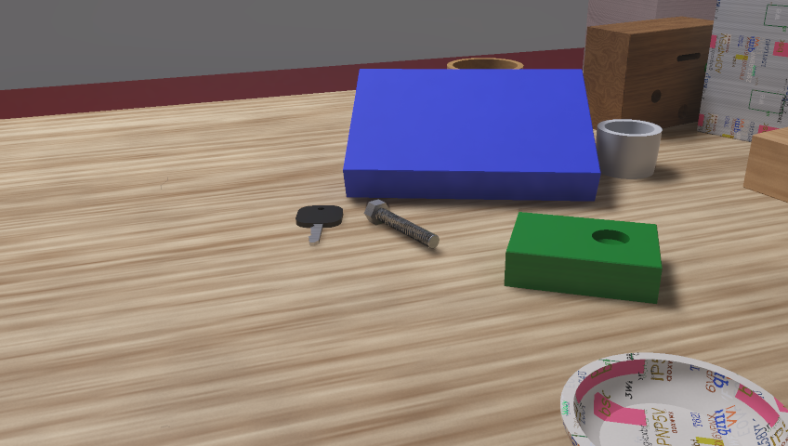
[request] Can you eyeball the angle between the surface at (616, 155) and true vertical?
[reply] about 3 degrees
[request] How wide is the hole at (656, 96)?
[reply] about 0.011 metres
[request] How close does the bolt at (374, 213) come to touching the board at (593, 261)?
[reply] about 0.039 metres
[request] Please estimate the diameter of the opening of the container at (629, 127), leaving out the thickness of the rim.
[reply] about 0.033 metres
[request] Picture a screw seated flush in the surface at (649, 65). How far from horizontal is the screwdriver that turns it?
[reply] about 0 degrees
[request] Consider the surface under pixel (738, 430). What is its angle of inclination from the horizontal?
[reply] about 33 degrees
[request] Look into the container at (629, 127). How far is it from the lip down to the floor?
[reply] about 0.026 metres
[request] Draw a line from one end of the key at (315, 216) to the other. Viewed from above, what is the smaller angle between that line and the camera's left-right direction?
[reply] about 89 degrees
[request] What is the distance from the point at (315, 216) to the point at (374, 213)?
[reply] about 0.036 metres
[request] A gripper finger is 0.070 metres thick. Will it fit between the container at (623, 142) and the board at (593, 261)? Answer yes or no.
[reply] yes
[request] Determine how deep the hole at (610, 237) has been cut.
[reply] about 0.005 metres
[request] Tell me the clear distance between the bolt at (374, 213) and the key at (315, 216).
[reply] about 0.014 metres
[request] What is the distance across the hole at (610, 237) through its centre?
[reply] about 0.018 metres
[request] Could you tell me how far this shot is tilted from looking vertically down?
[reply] about 67 degrees
